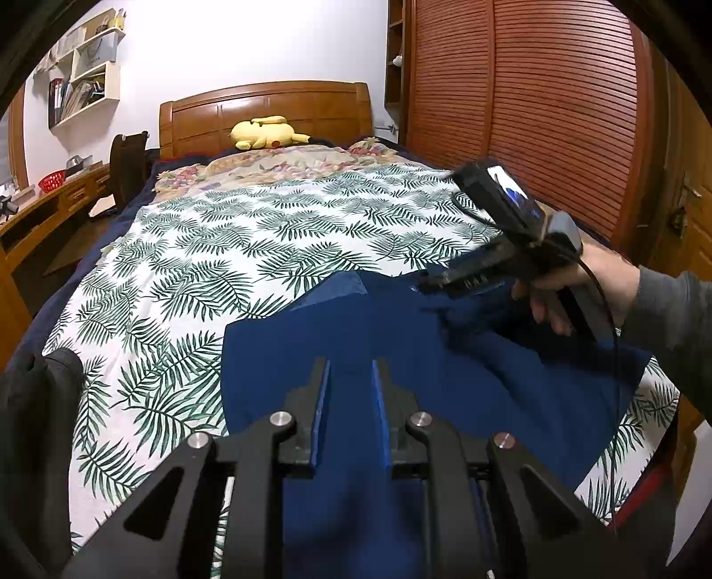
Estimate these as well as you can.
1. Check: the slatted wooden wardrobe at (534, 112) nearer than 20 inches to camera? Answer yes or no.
No.
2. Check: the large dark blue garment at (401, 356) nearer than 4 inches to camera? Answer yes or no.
No.
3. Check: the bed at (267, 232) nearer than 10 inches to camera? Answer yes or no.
No.
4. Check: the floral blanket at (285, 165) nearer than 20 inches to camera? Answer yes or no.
No.
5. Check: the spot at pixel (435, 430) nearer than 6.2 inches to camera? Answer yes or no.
Yes.
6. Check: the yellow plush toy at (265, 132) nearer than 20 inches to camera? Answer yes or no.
No.
